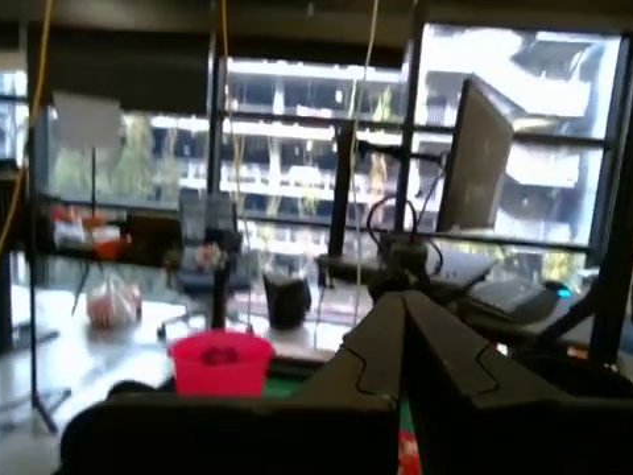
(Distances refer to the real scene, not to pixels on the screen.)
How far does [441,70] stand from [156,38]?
2.242m

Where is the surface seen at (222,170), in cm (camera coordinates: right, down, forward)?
(-78.0, -55.5, 363.9)

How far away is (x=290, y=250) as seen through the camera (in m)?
3.675

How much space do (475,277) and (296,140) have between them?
2.576 meters

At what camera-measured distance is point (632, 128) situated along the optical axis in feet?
2.187

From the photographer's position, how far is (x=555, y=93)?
3185 mm

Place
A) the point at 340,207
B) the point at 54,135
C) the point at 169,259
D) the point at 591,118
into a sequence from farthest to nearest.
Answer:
the point at 54,135 → the point at 591,118 → the point at 169,259 → the point at 340,207

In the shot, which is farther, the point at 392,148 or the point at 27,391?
the point at 27,391

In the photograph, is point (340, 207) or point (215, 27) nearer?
point (340, 207)

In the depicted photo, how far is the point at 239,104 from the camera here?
3.549 metres

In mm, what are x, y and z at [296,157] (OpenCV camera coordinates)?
(-163, -659, 3569)

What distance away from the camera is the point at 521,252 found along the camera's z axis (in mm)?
3491

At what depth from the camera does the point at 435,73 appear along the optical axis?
3272 millimetres

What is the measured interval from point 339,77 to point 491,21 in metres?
1.212

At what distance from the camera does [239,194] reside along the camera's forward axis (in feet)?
12.040

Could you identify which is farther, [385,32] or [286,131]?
[286,131]

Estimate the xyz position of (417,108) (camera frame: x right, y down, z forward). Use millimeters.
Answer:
(799, -1015, 3327)

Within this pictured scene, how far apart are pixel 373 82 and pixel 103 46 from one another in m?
2.149

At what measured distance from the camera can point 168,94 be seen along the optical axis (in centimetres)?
350.0

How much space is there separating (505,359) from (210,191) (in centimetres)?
372.3

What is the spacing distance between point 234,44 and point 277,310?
213.7cm

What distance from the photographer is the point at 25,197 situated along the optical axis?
6.880ft

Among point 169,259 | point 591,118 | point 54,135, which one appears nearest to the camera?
point 169,259
